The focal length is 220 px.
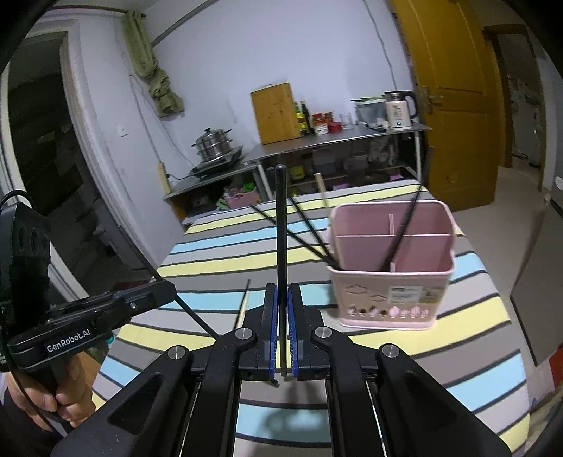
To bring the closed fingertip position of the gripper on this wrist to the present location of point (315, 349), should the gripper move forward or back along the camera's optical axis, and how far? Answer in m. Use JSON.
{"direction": "back", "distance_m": 0.058}

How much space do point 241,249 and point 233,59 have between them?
1576 millimetres

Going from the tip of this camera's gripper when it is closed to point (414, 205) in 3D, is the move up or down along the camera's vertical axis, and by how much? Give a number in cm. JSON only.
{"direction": "up", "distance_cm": 6.7}

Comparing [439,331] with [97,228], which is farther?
[97,228]

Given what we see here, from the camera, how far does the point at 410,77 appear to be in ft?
3.661

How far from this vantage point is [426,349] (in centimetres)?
19.9

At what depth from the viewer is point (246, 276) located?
0.429 m

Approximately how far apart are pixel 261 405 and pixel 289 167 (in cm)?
153.6

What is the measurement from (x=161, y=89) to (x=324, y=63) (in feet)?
4.180

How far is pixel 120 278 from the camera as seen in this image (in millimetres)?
1949

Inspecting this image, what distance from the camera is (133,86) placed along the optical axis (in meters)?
1.040

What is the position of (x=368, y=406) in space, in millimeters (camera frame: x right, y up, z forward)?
(25, -49, 43)

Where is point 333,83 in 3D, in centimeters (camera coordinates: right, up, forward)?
(39.8, 111.9, 127.1)

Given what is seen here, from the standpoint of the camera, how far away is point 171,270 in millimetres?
526

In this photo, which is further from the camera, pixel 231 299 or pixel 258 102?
pixel 258 102

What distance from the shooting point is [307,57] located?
1.173 m

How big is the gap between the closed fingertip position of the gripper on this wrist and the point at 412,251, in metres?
0.180

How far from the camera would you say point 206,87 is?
1.364 metres

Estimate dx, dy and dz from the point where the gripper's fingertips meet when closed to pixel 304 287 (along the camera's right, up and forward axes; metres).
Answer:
(0.041, -0.052, 0.232)

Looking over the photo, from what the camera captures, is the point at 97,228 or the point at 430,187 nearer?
the point at 430,187

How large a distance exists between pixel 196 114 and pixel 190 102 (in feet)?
0.437

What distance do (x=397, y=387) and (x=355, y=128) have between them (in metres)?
1.571

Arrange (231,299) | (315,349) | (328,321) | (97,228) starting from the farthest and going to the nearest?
(97,228), (231,299), (328,321), (315,349)

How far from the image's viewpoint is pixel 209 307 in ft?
1.263

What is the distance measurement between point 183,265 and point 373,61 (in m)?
1.776

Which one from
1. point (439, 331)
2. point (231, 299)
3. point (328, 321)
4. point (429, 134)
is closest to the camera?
point (439, 331)

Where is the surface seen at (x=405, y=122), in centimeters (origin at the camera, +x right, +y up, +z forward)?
(73.3, 65.6, 97.9)
